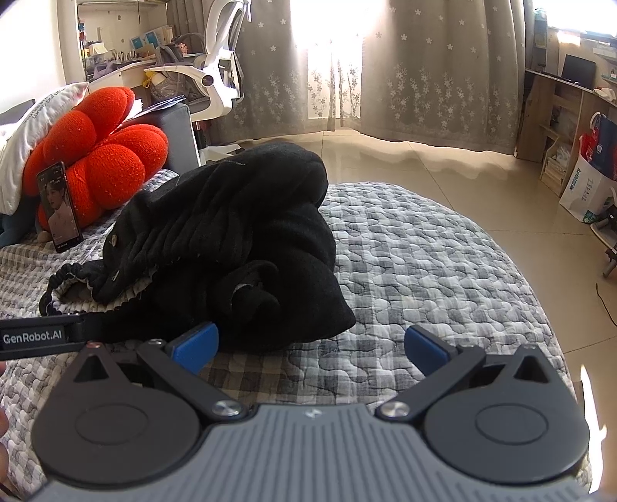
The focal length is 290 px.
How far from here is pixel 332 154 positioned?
5.416ft

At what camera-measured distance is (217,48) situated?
0.993 meters

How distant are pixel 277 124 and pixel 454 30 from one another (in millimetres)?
1402

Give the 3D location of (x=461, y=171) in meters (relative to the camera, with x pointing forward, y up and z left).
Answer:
(1.443, 0.490, -0.863)

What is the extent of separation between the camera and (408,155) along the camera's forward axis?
1.623 m

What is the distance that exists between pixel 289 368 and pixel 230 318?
73 millimetres

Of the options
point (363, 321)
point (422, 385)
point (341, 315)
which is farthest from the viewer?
point (363, 321)

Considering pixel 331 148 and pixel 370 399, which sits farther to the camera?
pixel 331 148

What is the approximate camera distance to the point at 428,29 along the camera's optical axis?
4.132ft

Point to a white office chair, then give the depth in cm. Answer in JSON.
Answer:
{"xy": [220, 73], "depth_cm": 109.7}

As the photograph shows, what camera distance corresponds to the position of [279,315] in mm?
193

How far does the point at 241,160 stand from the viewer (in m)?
0.178

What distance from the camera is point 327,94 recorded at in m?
1.707

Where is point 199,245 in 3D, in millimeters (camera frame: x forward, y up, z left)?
(172, 7, 71)

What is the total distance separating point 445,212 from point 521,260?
29.60 inches

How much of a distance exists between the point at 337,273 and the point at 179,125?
2.342 ft

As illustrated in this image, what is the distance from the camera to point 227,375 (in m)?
0.220

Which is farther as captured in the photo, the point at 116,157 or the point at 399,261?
the point at 116,157
